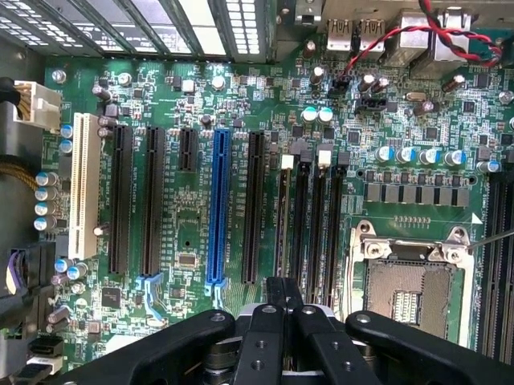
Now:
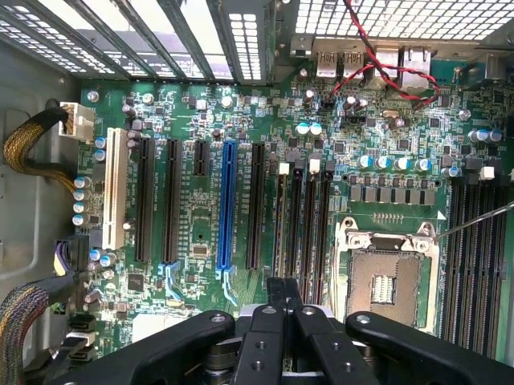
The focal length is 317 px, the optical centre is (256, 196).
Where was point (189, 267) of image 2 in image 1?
[174, 280]
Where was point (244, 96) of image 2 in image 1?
[239, 76]
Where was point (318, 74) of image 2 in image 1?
[329, 47]
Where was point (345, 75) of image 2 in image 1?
[362, 48]
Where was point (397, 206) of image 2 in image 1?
[423, 208]
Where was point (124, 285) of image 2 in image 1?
[98, 301]
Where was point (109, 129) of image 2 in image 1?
[76, 115]
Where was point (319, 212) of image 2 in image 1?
[329, 215]
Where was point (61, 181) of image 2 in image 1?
[19, 178]
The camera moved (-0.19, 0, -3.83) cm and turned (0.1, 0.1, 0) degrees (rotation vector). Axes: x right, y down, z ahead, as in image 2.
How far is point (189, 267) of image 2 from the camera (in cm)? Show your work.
In image 1: (174, 280)
Lens distortion: small
Without the rotation = (174, 280) rotated by (-0.1, -0.1, 0) degrees = (173, 281)
Shift in x = 173 − 189 = -16 px
Pixels from centre = 173 − 256 = -83 px
Depth = (focal length × move right − pixels from centre × move ahead) ÷ shift = (317 × (-0.19) − (-83) × (-3.83)) ÷ (-16) = (-60.23 − 317.89) ÷ (-16) = -378.12 ÷ (-16) = 23.6 cm
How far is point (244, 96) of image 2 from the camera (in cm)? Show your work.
In image 1: (239, 76)
Lens distortion: small
Without the rotation = (239, 76) rotated by (-0.1, -0.1, 0) degrees = (238, 77)
Shift in y = 77 − 96 = -19 px
Pixels from centre = 77 − 196 = -119 px
Depth = (focal length × move down − pixels from centre × move ahead) ÷ shift = (317 × 0 − (-119) × (-3.83)) ÷ (-19) = (0 − 455.77) ÷ (-19) = -455.77 ÷ (-19) = 24.0 cm
